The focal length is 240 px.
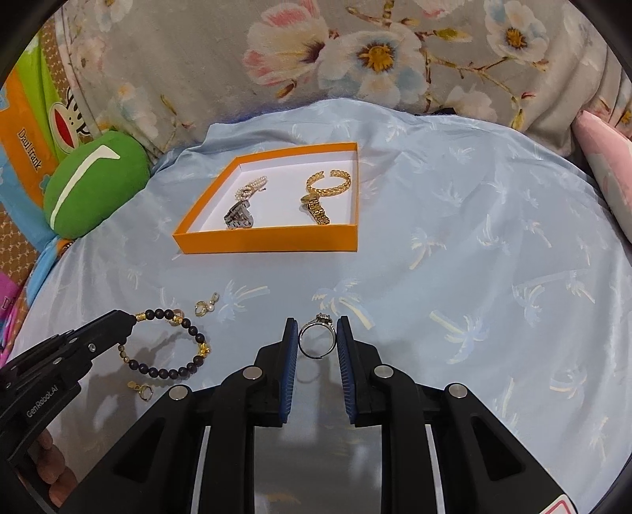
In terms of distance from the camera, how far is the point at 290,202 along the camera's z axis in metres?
0.303

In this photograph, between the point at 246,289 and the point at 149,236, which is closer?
the point at 246,289

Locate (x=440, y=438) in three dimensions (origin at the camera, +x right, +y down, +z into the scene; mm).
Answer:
(40, 56, 57)

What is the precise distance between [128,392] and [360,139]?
460mm

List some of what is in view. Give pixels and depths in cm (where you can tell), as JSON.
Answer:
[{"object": "small gold ring", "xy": [142, 389]}, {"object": "stone", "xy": [324, 318]}, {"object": "gold bangle", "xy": [327, 183]}, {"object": "orange box", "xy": [268, 242], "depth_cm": 23.4}, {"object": "silver watch", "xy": [239, 215], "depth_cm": 27.7}, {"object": "pearl earring", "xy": [205, 306], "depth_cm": 20.5}]

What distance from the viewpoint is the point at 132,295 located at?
231 millimetres

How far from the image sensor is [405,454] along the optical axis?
45mm

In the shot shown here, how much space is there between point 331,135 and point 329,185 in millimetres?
134

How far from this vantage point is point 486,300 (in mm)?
167

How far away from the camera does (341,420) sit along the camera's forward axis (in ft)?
0.425

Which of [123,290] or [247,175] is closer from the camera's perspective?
[123,290]

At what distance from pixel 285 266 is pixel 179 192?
0.311 metres

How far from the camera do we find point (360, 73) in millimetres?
360

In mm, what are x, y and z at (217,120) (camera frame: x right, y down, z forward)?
(-235, -340, 466)

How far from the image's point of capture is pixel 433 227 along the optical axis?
0.759ft

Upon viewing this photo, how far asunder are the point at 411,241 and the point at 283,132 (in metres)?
0.315

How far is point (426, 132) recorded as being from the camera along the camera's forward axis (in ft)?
1.134

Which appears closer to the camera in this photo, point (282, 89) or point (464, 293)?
point (464, 293)
